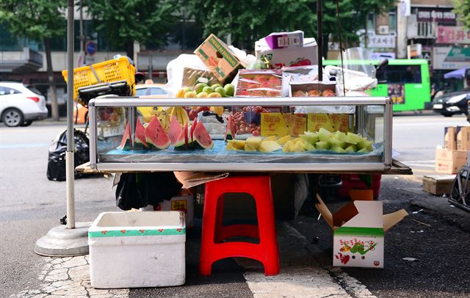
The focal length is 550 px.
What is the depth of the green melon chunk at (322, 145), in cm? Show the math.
Edge pixels: (315, 145), (329, 145)
Actual size: about 9.7 cm
Apparent size = 329 - 315 = 14 px
Distance = focal length * actual size / apparent size = 550 * 9.7 / 14 = 381.1 cm
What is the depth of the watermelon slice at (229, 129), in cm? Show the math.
Edge pixels: (231, 114), (229, 140)
Actual size: about 18.3 cm
Apparent size = sqrt((231 - 229)^2 + (140 - 114)^2) = 26 px
Distance = focal length * actual size / apparent size = 550 * 18.3 / 26 = 387.1 cm
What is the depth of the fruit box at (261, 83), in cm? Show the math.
Edge pixels: (235, 83), (282, 83)
Actual size: about 39.4 cm
Apparent size = 282 - 235 = 47 px
Distance = focal length * actual size / apparent size = 550 * 39.4 / 47 = 461.1 cm
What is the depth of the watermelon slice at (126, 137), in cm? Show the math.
Edge pixels: (127, 121), (128, 148)
Actual size: about 19.2 cm
Apparent size = sqrt((128 - 127)^2 + (148 - 121)^2) = 27 px
Distance = focal length * actual size / apparent size = 550 * 19.2 / 27 = 391.1 cm
